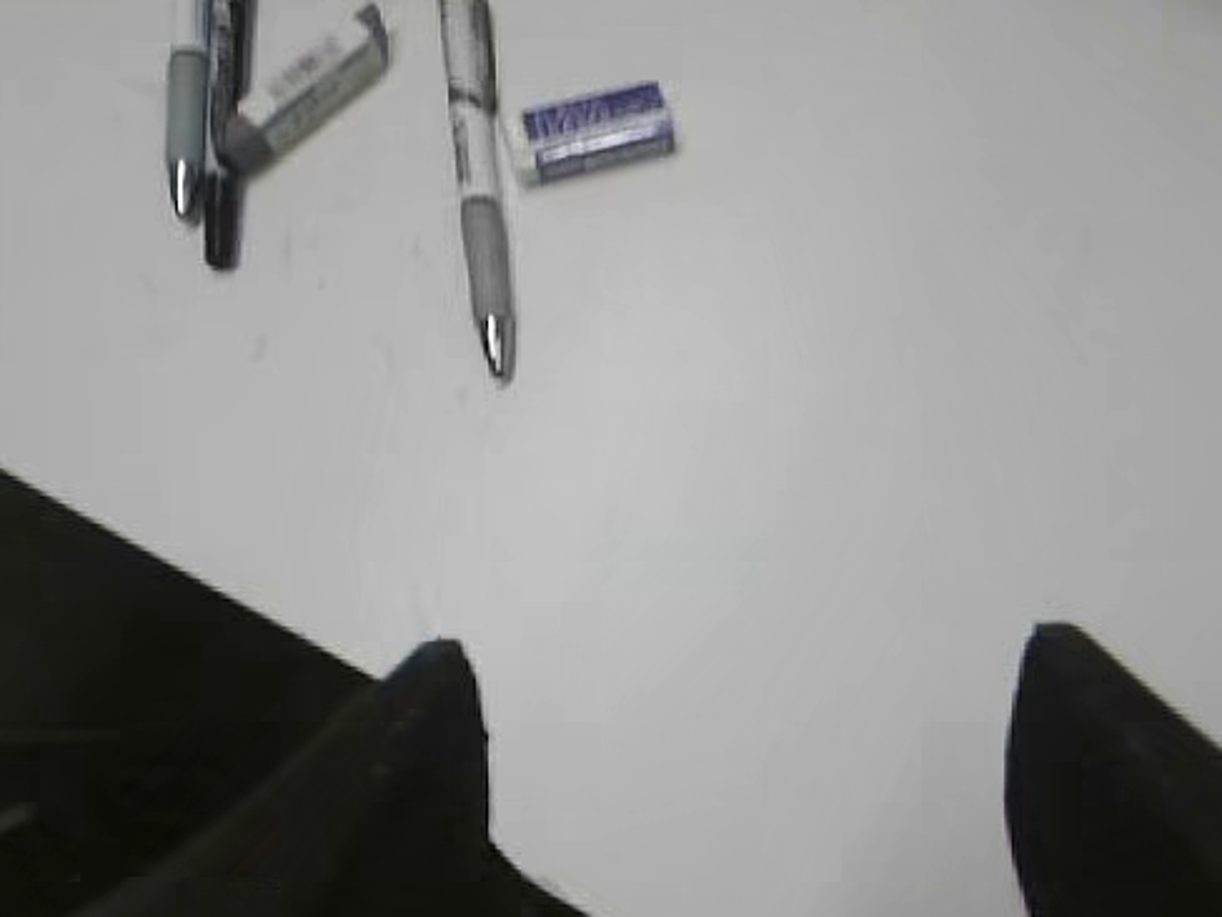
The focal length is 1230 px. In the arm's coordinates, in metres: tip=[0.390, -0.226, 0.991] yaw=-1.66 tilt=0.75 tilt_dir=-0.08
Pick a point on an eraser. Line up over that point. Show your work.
Eraser: at (569, 139)
Going straight down, the gripper lands at: (750, 825)
Offset right in the picture ≈ -0.051 m
Offset up in the picture ≈ 0.192 m
Picture right, in the arm's axes = (cos(yaw), sin(yaw)) = (cos(-1.66), sin(-1.66)) = (-0.089, -0.996)
Picture up, in the arm's axes = (-sin(yaw), cos(yaw)) = (0.996, -0.089)
Move = offset right × picture right + offset up × picture up = -0.051 × (-0.089, -0.996) + 0.192 × (0.996, -0.089) = (0.196, 0.034) m
Goal = tip + move = (0.390, -0.226) + (0.196, 0.034) = (0.586, -0.192) m
Distance to move = √(0.196² + 0.034²) = 0.199 m
Already lined up (within 0.02 m)? 0.199 ≥ 0.02, so no
